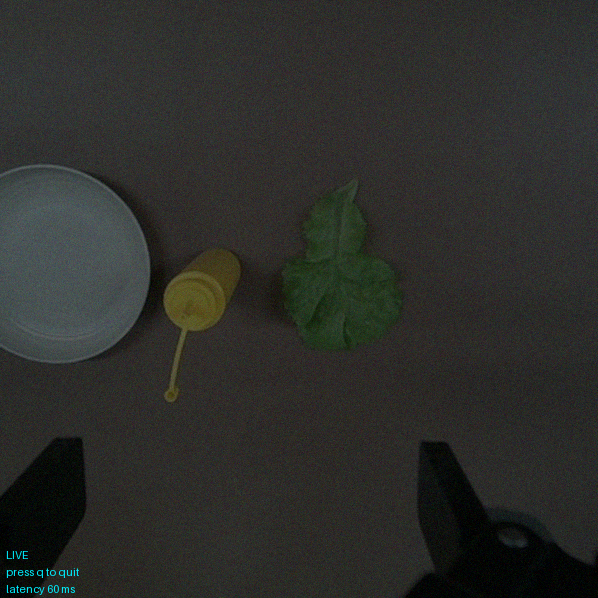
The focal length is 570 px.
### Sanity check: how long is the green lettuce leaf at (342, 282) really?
Around 142mm, longest side.

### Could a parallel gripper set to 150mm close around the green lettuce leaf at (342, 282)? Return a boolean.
True

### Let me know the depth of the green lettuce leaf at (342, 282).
Close to 561mm.

